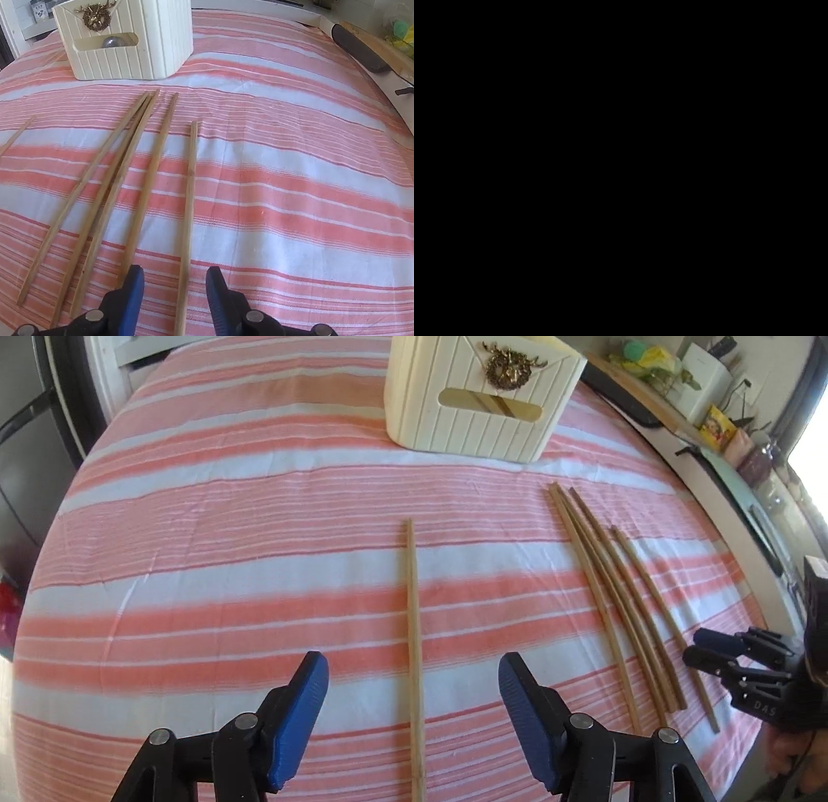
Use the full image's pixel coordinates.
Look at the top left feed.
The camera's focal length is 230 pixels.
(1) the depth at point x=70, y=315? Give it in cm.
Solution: About 9.9 cm.
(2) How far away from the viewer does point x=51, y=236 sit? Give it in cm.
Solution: About 13.3 cm.
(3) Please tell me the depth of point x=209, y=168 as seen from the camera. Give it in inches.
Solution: About 7.1 in.
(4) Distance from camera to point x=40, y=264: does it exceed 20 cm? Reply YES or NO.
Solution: NO.
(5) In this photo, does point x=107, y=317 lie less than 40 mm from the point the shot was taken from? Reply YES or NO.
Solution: NO.
